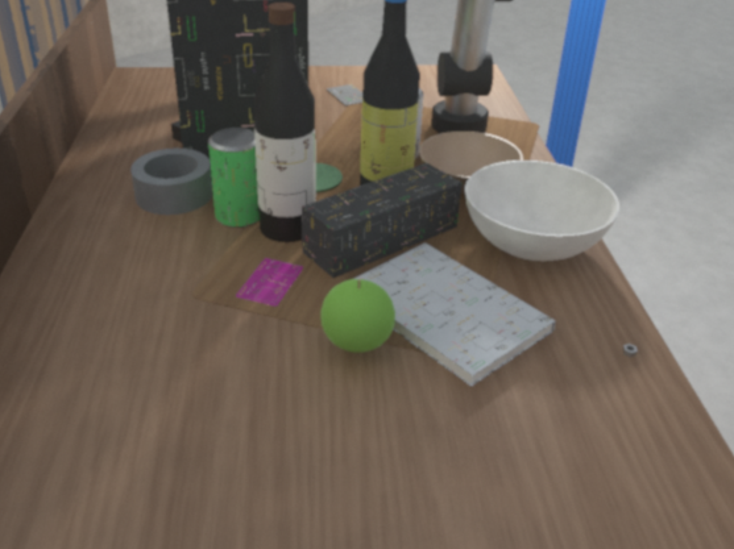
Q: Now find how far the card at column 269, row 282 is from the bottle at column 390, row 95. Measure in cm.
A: Around 29.0 cm, point to point.
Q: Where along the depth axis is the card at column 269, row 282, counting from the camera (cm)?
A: I'd say 93.4 cm.
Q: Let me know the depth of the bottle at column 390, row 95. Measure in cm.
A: It's about 98.8 cm away.
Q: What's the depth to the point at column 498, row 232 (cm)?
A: The depth is 93.7 cm.
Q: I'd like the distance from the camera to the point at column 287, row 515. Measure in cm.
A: 66.9 cm, roughly.
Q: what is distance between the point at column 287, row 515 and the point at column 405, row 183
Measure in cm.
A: Around 48.1 cm, point to point.
